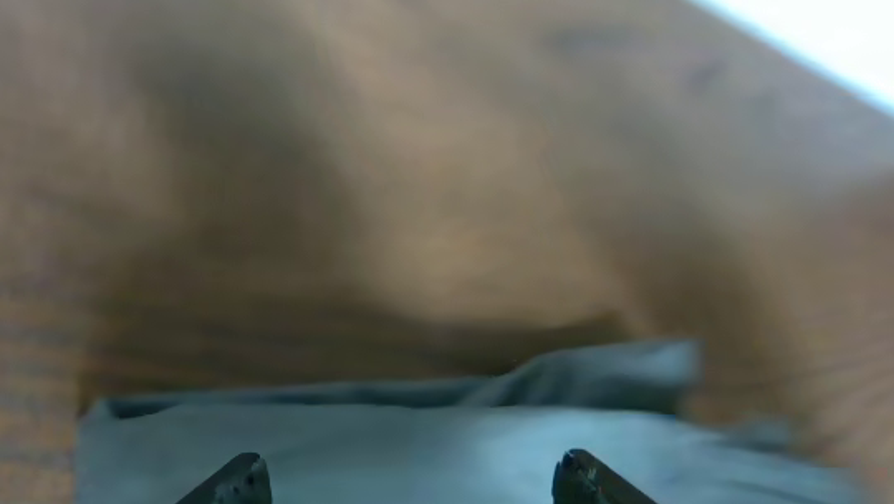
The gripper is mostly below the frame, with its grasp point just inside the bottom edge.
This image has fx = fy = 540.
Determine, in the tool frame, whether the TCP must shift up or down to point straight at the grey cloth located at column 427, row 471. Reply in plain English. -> Shift down.
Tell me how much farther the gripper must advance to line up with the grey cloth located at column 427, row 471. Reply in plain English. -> About 87mm along the axis.
